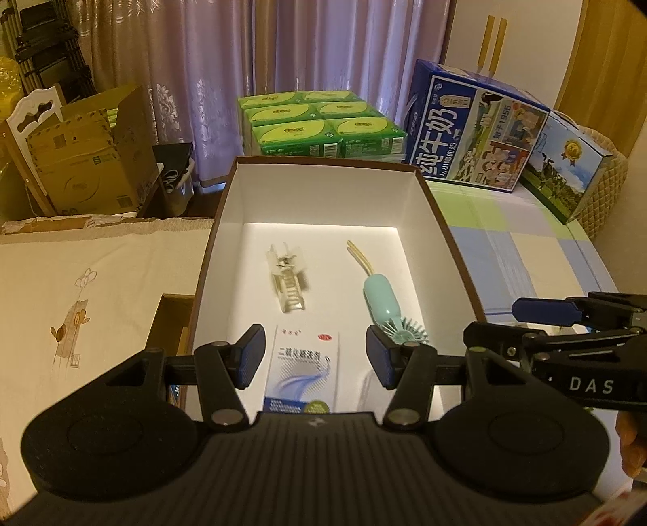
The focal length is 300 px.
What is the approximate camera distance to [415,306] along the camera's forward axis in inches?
14.65

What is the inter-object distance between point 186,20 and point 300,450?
61.51 inches

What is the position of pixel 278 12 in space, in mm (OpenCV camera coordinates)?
(-163, -1049, 972)

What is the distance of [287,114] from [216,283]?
35.7cm

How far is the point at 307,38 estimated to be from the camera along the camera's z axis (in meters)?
1.11

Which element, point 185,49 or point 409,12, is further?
point 185,49

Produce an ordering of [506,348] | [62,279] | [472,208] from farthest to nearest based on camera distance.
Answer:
[62,279] > [472,208] > [506,348]

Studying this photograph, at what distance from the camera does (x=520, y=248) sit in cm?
46.5

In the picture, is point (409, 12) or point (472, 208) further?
point (409, 12)

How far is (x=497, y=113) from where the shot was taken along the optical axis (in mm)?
436

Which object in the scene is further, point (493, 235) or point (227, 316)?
point (493, 235)

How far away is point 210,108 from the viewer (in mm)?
1355

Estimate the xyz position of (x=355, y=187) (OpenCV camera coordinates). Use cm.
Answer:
(5.3, -9.4, 40.3)

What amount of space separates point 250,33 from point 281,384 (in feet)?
4.59

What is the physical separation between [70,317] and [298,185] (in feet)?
2.31

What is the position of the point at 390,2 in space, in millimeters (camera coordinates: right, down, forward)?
(320, -1109, 934)

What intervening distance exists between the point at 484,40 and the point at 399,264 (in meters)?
1.00

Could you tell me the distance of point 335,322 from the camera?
353 mm

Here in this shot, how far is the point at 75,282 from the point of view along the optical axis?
0.66m

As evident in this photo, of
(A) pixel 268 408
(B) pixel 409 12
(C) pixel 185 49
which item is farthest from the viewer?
(C) pixel 185 49

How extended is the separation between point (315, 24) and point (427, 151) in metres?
1.03

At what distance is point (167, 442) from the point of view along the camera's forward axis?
4.7cm

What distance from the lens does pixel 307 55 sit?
1.18 meters
